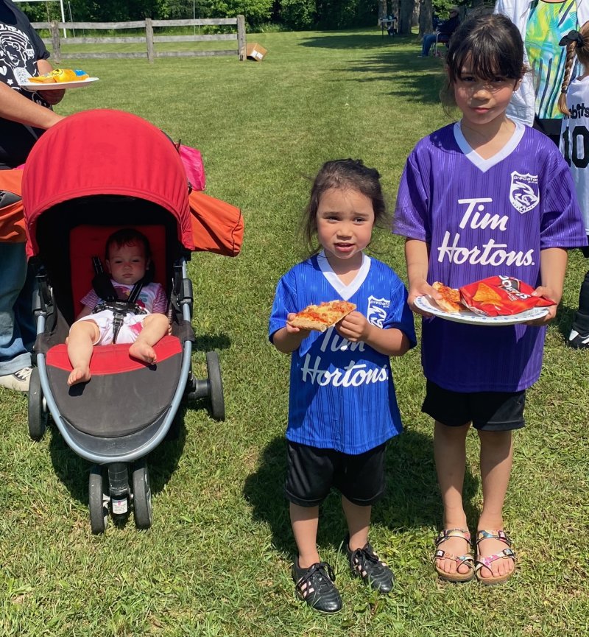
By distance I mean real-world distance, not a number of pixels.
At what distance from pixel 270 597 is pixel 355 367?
108 cm

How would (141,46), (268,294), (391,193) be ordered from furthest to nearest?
(141,46)
(391,193)
(268,294)

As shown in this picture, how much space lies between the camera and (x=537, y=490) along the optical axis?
3.26m

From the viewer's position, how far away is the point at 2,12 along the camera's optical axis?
12.2 feet

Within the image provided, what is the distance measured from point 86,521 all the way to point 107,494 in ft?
0.50

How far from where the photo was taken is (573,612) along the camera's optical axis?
102 inches

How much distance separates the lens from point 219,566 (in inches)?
112

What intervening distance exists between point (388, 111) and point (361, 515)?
11.6 meters

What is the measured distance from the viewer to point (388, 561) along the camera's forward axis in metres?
2.88

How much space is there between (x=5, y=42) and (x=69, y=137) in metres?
0.87

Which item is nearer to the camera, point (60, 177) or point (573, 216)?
point (573, 216)

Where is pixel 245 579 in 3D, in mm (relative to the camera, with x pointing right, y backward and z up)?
(-208, -2785, -1111)

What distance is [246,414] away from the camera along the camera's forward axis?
3900 millimetres

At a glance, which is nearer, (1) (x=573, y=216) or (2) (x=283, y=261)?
(1) (x=573, y=216)

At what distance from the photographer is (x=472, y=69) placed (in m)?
2.21

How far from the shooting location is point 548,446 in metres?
3.59

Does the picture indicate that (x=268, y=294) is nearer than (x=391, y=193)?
Yes

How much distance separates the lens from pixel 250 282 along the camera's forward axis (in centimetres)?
568

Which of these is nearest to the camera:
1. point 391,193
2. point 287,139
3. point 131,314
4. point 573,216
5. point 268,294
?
point 573,216

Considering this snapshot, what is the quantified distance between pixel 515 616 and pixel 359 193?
5.81 feet

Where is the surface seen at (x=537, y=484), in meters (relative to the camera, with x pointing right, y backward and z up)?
(1.22, -3.30, -0.83)

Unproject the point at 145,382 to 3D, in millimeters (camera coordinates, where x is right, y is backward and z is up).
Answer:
(-695, -3055, -299)

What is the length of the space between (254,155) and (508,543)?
315 inches
